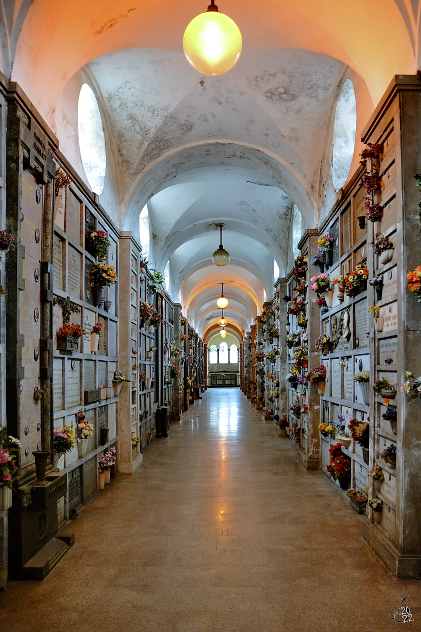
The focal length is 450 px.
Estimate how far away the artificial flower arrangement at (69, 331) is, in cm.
477.3
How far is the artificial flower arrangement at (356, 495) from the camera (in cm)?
474.2
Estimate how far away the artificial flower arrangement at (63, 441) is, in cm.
432.8
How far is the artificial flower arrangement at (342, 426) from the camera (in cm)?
591.8
